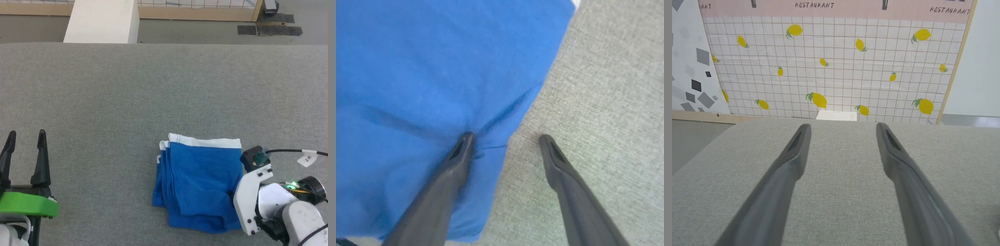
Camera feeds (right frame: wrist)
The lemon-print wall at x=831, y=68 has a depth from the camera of 842 mm.
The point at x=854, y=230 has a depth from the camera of 201 mm.
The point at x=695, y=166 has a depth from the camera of 311 mm.
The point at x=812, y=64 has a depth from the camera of 839 mm.
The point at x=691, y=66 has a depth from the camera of 897 mm.
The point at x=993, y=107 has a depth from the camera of 1039 mm.
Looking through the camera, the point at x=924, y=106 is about 900 mm away.
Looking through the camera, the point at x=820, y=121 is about 446 mm away.
